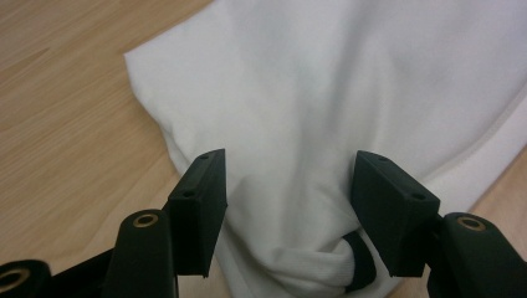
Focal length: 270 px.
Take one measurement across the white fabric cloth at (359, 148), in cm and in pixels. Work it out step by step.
Physical size ≈ 15.2 cm
Opposite edges: (168, 148), (521, 148)
Apparent size = 521 − 168 = 353 px
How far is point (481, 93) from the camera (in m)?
0.121
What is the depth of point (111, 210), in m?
0.125
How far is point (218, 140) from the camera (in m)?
0.130
